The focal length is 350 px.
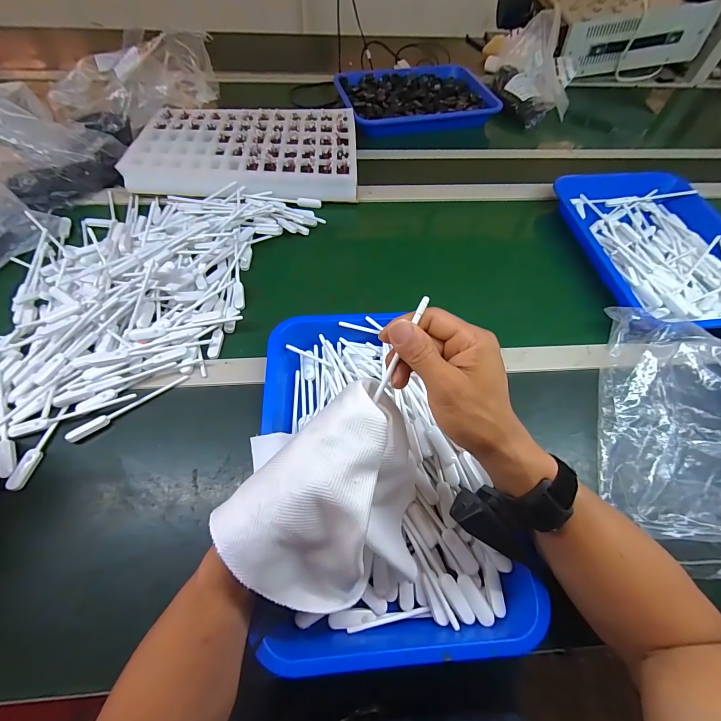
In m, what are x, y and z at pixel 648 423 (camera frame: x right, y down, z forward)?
(0.367, 0.081, 0.442)

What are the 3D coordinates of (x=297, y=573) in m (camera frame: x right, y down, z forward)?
(-0.050, 0.168, 0.274)

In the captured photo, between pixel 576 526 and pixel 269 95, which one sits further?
pixel 269 95

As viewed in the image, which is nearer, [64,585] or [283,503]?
[283,503]

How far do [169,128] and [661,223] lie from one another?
96.9cm

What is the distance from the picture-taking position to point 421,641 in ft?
1.052

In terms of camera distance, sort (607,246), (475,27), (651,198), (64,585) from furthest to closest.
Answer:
(475,27)
(651,198)
(607,246)
(64,585)

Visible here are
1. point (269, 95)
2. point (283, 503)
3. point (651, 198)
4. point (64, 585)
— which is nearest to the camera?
point (283, 503)

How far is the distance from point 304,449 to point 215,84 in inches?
31.71

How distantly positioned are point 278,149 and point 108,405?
541mm

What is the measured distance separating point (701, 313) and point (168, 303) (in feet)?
2.621

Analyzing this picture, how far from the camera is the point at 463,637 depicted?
1.017 ft

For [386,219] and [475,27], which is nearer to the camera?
[386,219]

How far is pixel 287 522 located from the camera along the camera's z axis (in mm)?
252

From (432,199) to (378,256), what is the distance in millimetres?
173

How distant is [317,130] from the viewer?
0.704 meters

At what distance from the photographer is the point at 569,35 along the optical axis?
88.9 centimetres

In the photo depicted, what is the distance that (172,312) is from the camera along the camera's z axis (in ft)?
1.640

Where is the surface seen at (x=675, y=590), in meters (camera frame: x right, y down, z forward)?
(0.239, 0.175, 0.263)

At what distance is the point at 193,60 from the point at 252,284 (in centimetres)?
51.2

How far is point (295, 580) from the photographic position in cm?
27.3

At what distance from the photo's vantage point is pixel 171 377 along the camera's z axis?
458mm

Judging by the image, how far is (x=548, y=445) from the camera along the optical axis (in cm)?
43.4
